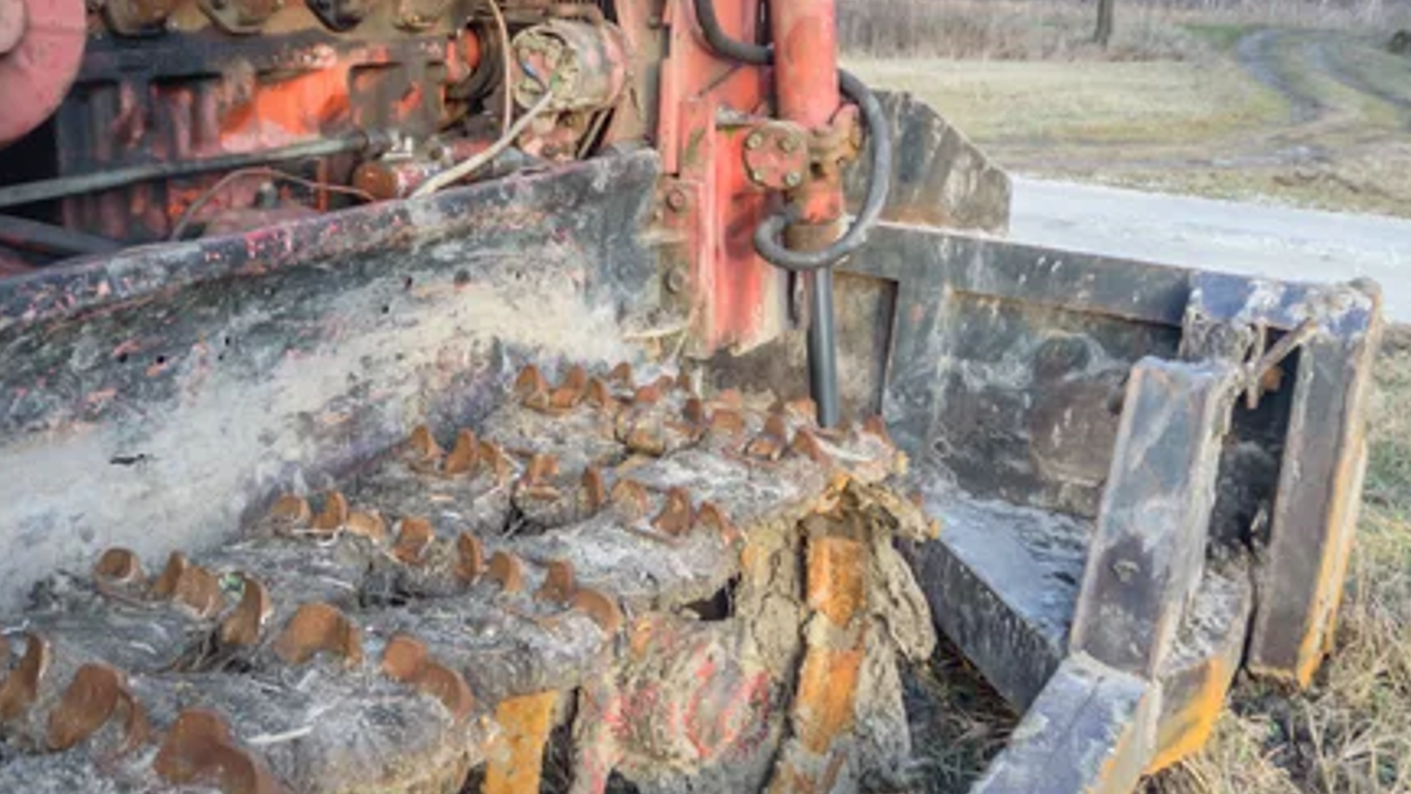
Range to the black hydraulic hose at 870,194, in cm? 224.2 cm
